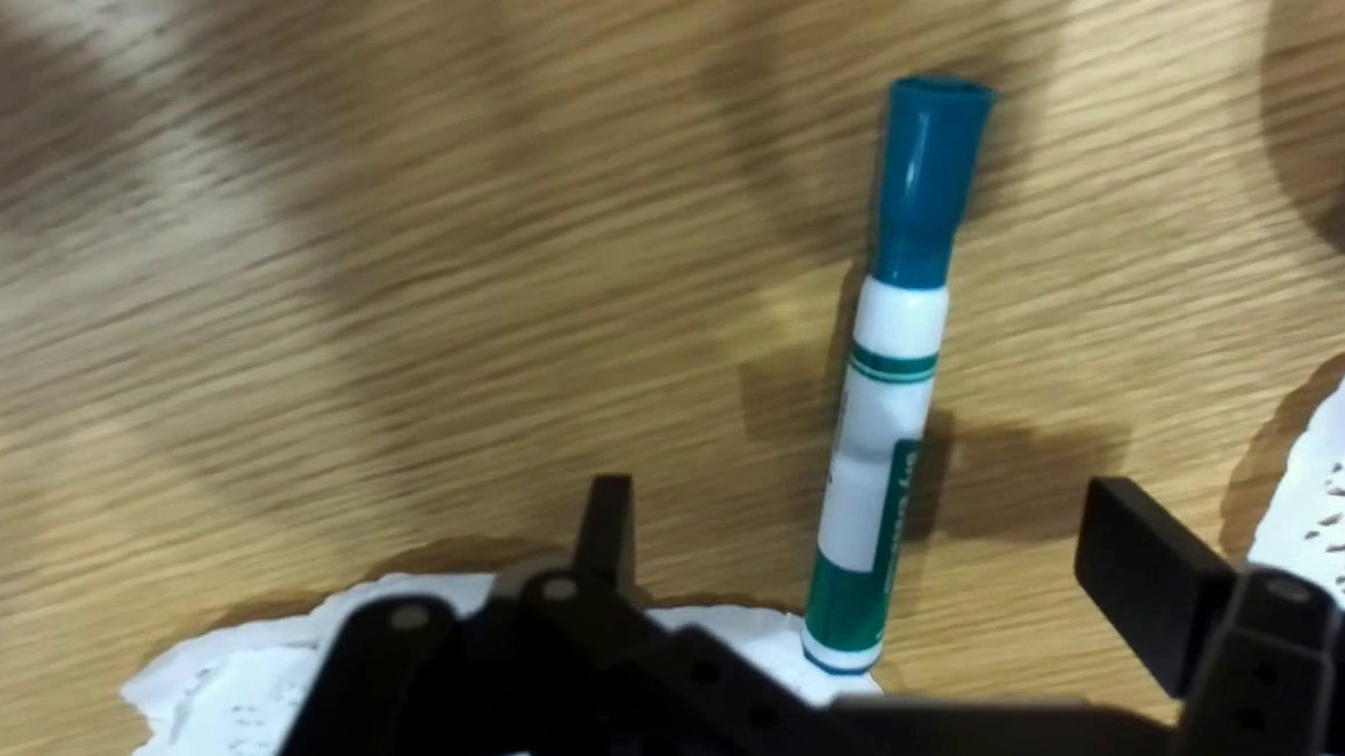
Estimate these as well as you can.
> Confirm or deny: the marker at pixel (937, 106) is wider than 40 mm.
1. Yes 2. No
2
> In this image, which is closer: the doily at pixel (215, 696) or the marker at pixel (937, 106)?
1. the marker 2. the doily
1
